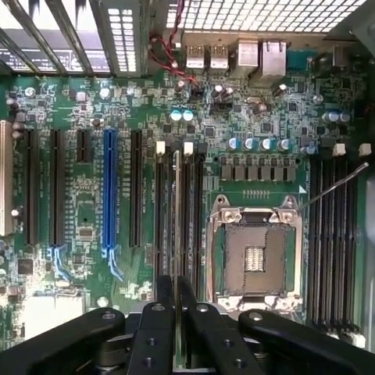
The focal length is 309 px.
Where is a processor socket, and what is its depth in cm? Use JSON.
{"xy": [256, 254], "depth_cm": 24.5}
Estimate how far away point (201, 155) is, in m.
0.231
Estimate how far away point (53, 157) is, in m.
0.233
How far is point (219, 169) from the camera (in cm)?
24.4
